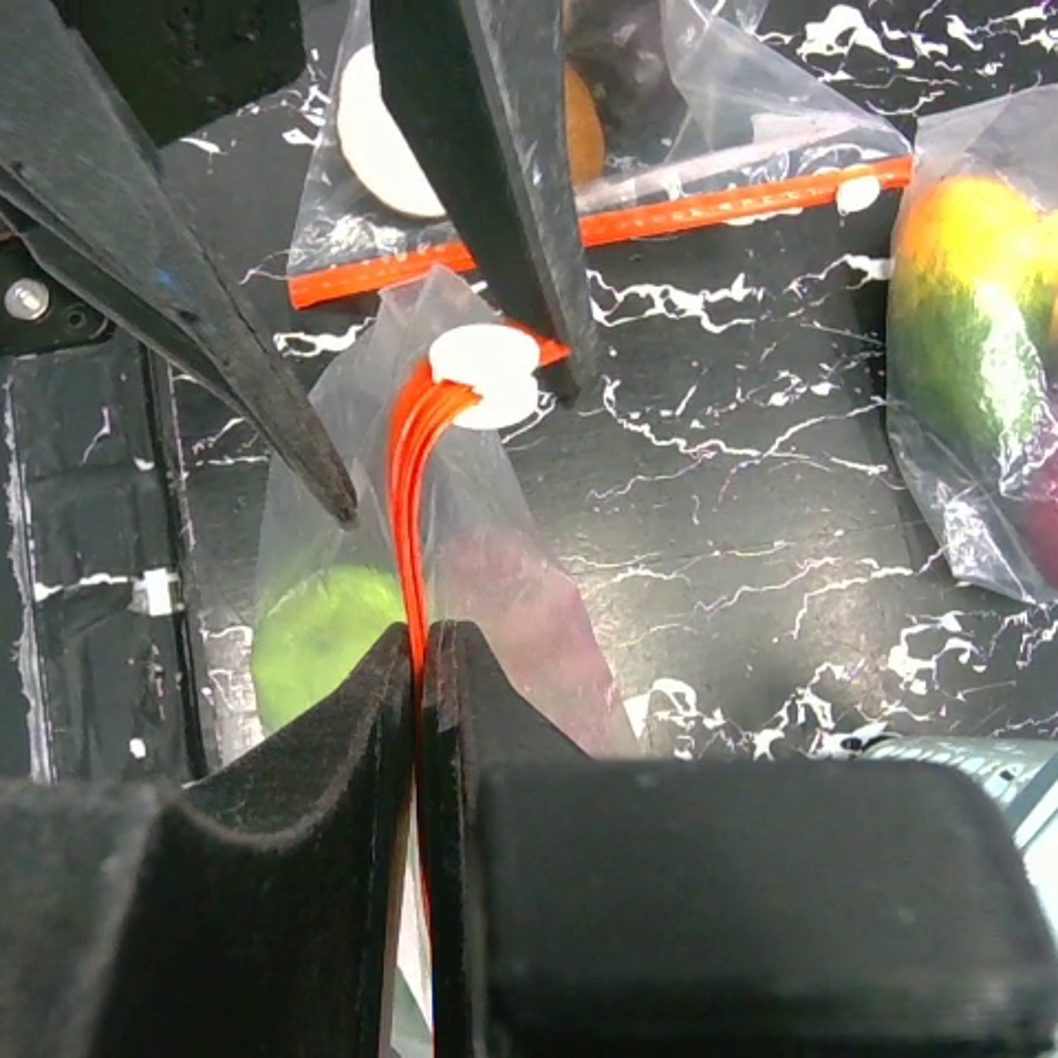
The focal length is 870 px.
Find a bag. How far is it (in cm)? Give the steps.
Pixel: (1032, 296)
Edges: (1032, 91), (1032, 600)
Size in pixels = 600 − 91 = 509 px
True size ≈ 21.6 cm
Distance from the camera = focal length × true size ÷ size in pixels = 870 × 21.6 ÷ 509 = 36.9 cm
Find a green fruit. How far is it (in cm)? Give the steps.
Pixel: (968, 298)
Edges: (958, 450), (980, 180)
Size in pixels = √((980 − 958)² + (450 − 180)²) = 271 px
True size ≈ 11.5 cm
Distance from the camera = focal length × true size ÷ size in pixels = 870 × 11.5 ÷ 271 = 36.9 cm
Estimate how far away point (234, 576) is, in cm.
39.4
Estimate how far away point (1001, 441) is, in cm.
36.2
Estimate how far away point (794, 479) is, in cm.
40.6
